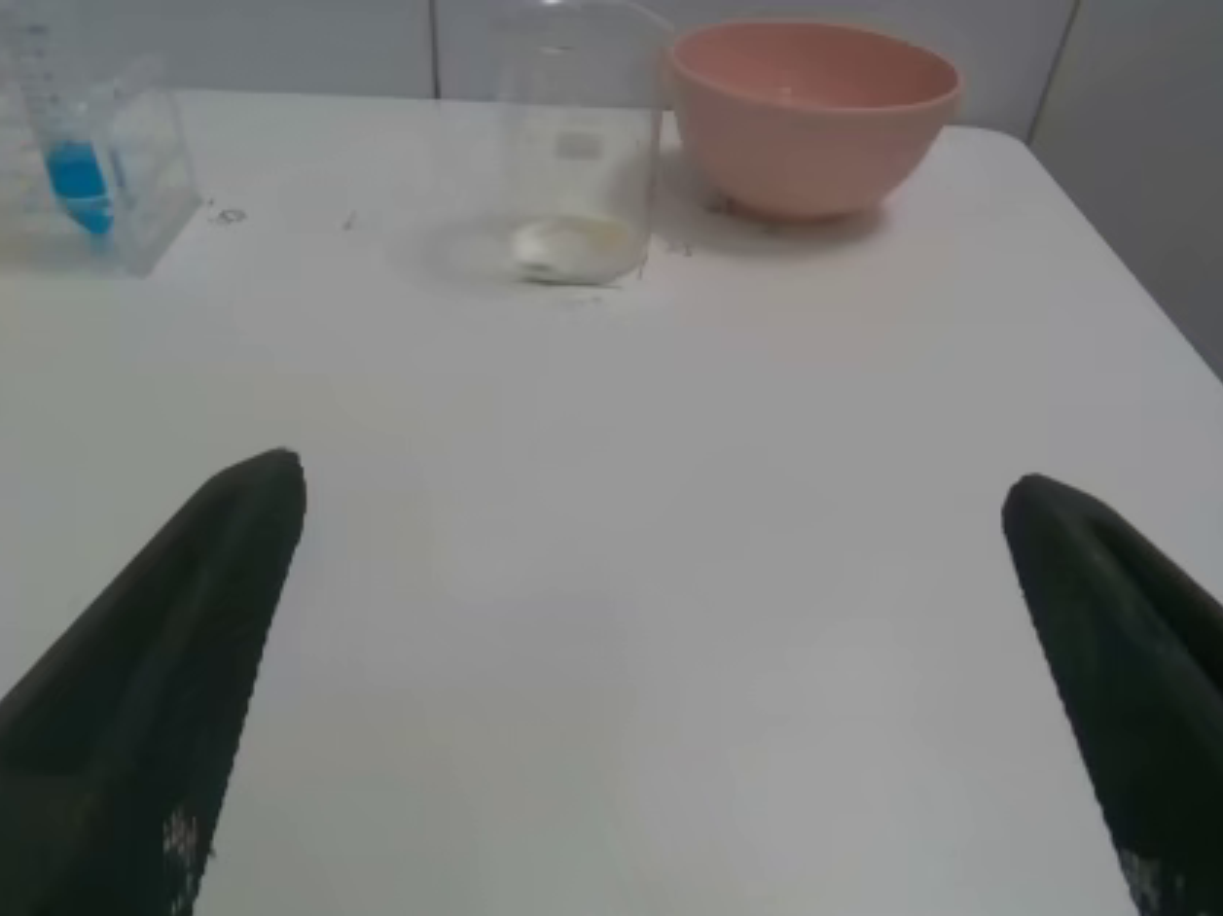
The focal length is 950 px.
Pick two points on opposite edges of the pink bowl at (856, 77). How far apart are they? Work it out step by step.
True size ≈ 12.7 cm
Opposite edges: (678, 121), (947, 121)
Size in pixels = 947 − 678 = 269 px
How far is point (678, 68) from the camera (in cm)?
46.2
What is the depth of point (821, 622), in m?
0.29
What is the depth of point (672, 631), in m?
0.29
